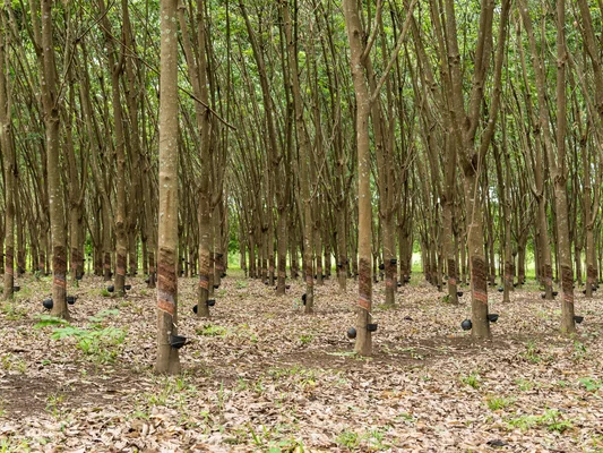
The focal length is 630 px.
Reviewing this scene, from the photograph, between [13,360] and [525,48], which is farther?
[525,48]

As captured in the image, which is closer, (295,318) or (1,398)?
(1,398)

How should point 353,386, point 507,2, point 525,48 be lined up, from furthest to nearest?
point 525,48 > point 507,2 > point 353,386

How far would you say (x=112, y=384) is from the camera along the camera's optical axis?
7.10 meters

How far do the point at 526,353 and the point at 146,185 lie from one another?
1215 cm

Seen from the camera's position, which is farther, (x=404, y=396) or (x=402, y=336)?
(x=402, y=336)

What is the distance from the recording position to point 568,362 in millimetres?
9131

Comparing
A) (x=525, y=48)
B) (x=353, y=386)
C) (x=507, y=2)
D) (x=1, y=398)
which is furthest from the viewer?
(x=525, y=48)

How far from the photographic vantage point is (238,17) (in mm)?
17881

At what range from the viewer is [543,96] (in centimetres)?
1169

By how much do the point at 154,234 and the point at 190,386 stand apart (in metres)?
12.9

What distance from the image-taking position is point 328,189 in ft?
60.8

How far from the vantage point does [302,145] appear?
14.8m

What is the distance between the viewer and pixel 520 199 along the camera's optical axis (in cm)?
2383

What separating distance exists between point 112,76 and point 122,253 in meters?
4.25

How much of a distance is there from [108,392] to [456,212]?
1787 cm

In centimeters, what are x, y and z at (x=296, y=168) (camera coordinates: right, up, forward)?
(-16, 202, 2174)

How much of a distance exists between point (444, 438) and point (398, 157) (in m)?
17.0

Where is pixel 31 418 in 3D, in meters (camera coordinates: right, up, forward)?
(-2.43, -1.72, 5.69)

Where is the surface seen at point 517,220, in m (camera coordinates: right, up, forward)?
(9.23, 0.27, 26.66)

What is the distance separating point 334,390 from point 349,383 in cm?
40

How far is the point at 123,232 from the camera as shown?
1573 cm

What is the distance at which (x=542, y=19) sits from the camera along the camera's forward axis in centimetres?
1271
